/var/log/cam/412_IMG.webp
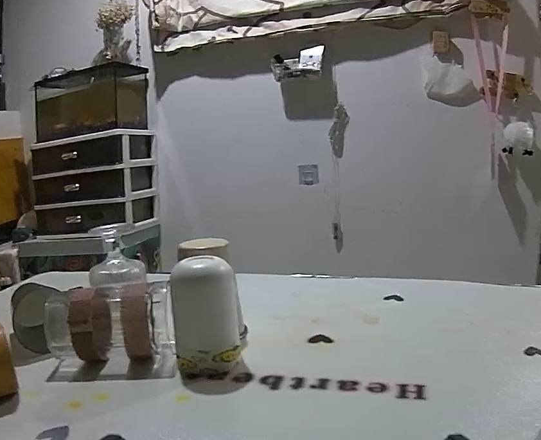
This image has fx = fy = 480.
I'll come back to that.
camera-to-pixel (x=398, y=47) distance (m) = 1.22
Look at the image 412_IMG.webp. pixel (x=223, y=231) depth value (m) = 1.43
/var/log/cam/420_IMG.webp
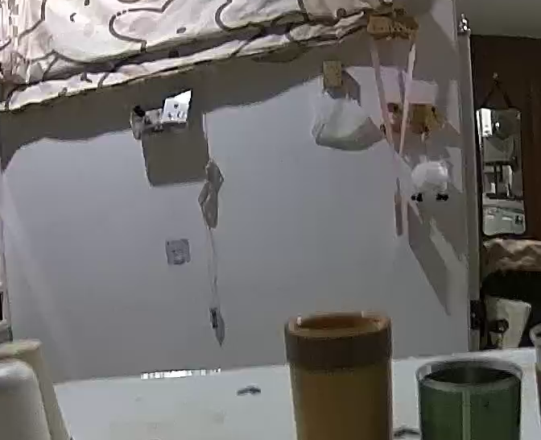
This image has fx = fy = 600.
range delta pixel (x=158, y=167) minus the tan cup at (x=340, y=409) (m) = 1.01
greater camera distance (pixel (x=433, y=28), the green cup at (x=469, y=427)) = pixel (x=433, y=28)
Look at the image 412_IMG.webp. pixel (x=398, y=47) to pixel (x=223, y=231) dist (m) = 0.74
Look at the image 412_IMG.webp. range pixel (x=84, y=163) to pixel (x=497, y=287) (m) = 1.09
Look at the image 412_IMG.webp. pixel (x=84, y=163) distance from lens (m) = 1.27
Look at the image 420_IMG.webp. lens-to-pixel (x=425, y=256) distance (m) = 1.32
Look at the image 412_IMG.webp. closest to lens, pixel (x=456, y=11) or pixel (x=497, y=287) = pixel (x=497, y=287)
